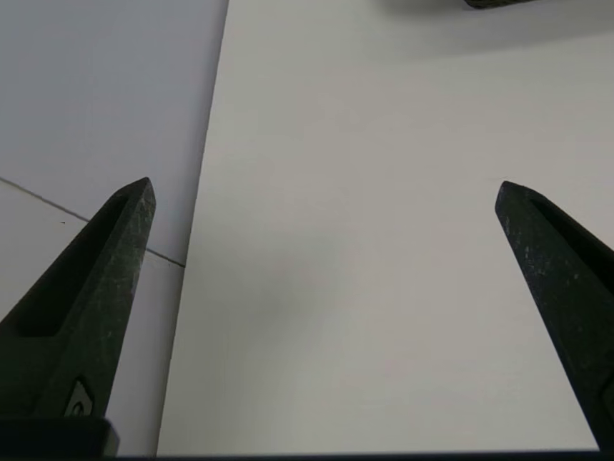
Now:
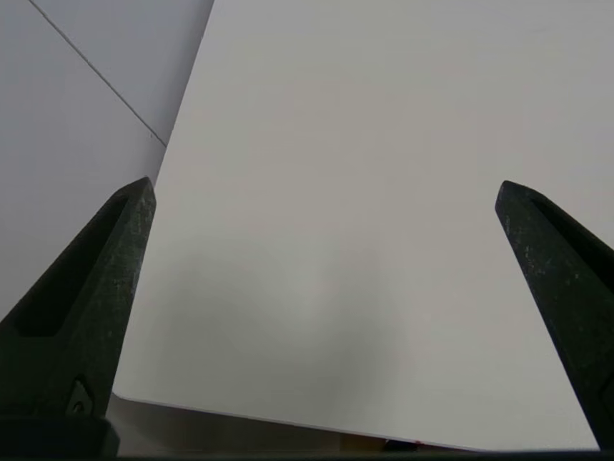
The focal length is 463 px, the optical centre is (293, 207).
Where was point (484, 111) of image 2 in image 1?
[458, 257]
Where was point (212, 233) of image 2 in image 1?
[234, 364]
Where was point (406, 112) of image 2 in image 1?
[392, 252]
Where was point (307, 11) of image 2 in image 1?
[297, 132]
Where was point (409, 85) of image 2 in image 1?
[394, 224]
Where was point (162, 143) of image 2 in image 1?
[178, 264]
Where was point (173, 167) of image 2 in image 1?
[192, 294]
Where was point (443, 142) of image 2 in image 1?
[424, 287]
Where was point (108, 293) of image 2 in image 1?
on the gripper
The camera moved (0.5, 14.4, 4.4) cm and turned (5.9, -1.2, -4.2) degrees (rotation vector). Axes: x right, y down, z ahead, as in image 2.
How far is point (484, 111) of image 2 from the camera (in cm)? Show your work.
In image 1: (458, 257)
Lens distortion: small
Without the rotation = (458, 257) rotated by (-5.9, 1.2, 4.2) degrees = (466, 319)
Disparity in y = 319 - 111 = 208 px
Pixels from centre = 319 - 207 = 112 px
Depth = (focal length * move down - pixels from centre * move ahead) / disparity = (463 * 14.4 - 112 * 4.4) / 208 = (6667.2 - 492.8) / 208 = 6174.4 / 208 = 29.7 cm
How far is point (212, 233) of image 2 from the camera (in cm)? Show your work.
In image 1: (234, 364)
Lens distortion: small
Without the rotation = (234, 364) rotated by (-5.9, 1.2, 4.2) degrees = (228, 414)
Disparity in y = 414 - 233 = 181 px
Pixels from centre = 414 - 207 = 207 px
Depth = (focal length * move down - pixels from centre * move ahead) / disparity = (463 * 14.4 - 207 * 4.4) / 181 = (6667.2 - 910.8) / 181 = 5756.4 / 181 = 31.8 cm
